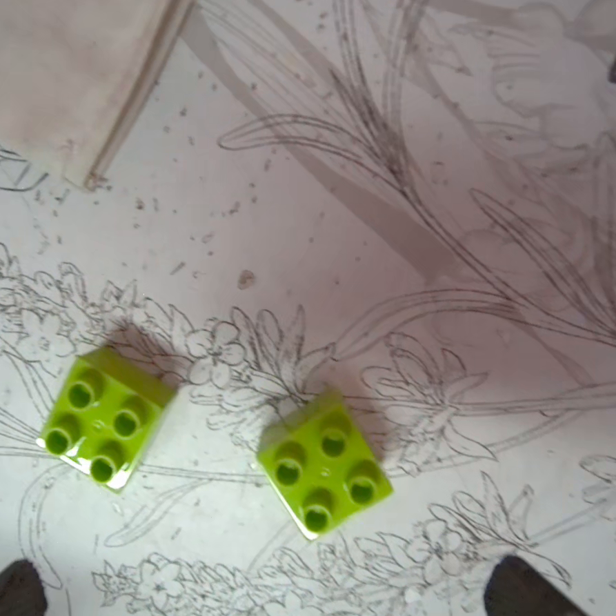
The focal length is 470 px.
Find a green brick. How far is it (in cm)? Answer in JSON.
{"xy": [314, 453], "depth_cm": 14.2}
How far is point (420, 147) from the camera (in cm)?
14.7
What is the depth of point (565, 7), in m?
0.14
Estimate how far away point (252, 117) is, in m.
0.15
